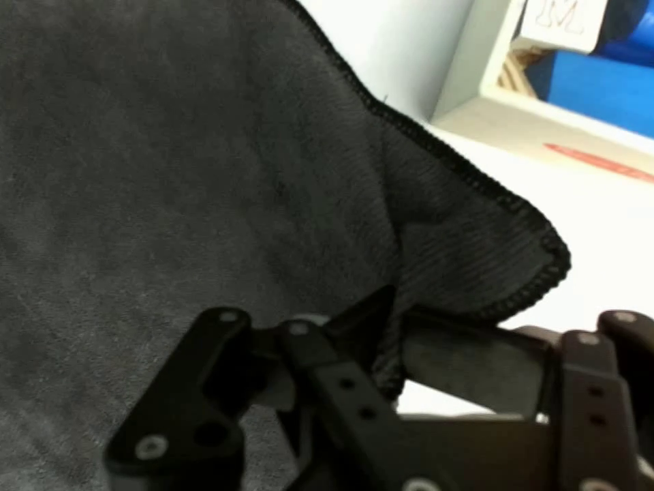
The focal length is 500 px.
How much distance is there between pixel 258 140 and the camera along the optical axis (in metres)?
0.23

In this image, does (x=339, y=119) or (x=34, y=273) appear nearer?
(x=339, y=119)

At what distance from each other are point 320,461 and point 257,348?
3.8 centimetres

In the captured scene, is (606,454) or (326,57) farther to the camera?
(326,57)

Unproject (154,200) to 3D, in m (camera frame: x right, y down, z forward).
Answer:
(-0.082, -0.021, 0.234)

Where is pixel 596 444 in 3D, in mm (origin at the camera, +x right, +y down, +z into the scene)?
(42, 31, 80)

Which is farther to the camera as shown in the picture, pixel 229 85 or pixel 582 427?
pixel 229 85

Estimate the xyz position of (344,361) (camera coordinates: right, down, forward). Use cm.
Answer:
(0.4, 2.5, 10.8)

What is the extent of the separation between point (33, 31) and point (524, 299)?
232 mm

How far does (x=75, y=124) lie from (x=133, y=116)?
2.8 cm

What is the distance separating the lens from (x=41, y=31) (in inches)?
8.63

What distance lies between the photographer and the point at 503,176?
0.797 ft

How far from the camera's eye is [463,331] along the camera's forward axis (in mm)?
128

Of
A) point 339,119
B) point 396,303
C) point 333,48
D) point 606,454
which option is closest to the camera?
point 606,454

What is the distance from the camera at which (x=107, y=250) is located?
0.23 m

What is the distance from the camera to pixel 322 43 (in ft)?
0.73

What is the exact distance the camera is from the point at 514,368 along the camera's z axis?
104 mm

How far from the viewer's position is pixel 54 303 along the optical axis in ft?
0.75

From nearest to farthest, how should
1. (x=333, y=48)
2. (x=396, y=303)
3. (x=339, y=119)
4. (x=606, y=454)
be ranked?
(x=606, y=454)
(x=396, y=303)
(x=339, y=119)
(x=333, y=48)

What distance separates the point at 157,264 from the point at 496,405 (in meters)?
0.18

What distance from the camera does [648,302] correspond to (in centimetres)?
25.5

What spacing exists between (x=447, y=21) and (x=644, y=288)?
16.0cm

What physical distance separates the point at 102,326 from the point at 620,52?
0.26m
